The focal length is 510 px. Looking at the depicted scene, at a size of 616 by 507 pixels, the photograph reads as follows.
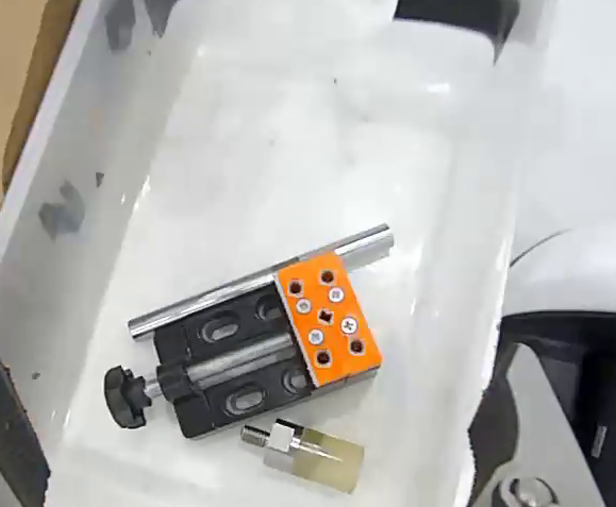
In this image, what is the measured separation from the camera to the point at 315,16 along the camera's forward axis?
342 mm

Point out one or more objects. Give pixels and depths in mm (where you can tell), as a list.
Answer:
- short fitting (304, 451): 257 mm
- steel rod (259, 282): 278 mm
- clear plastic tray (86, 101)
- small vise (259, 352): 256 mm

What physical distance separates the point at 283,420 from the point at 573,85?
1.024m

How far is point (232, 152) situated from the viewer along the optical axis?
0.313m

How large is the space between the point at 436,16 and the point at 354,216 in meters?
0.106

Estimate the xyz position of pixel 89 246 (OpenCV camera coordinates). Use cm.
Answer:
(-11.9, -0.5, 27.0)

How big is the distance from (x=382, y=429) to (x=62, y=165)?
0.673ft

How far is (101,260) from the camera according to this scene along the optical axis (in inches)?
11.09

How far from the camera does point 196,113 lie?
1.053 feet

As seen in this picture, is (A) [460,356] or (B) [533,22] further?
(A) [460,356]

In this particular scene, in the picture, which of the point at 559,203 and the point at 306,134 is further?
the point at 559,203

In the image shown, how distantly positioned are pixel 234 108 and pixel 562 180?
2.715ft

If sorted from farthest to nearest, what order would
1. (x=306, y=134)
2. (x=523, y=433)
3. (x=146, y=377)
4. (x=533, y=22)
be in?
(x=306, y=134)
(x=146, y=377)
(x=533, y=22)
(x=523, y=433)

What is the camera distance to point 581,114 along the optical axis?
3.405 feet

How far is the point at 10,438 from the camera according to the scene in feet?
0.289

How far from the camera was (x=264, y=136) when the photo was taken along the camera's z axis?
12.44 inches

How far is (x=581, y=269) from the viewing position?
2.174ft

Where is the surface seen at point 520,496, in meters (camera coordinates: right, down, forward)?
(0.035, 0.039, 0.083)
